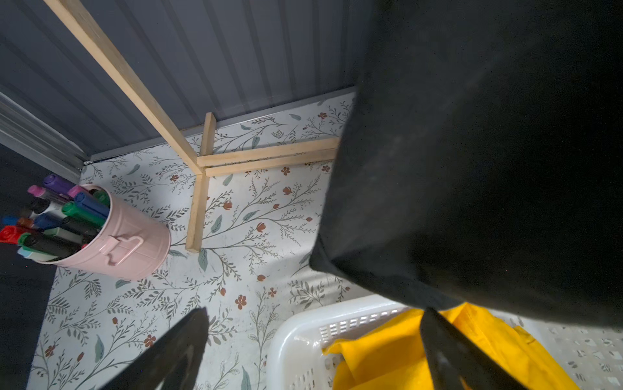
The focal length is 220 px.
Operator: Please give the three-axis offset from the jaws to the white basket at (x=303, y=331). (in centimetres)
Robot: left 0.7 cm, down 10.6 cm, forward 6.3 cm
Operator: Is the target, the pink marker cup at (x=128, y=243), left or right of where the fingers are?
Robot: left
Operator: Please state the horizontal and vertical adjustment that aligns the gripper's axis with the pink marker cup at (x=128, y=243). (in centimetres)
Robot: left 23.0 cm, down 8.7 cm
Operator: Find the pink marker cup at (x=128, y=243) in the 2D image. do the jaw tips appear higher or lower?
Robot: lower
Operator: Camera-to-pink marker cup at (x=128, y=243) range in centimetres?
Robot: 27.4 cm
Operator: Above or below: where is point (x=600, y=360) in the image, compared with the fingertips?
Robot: below
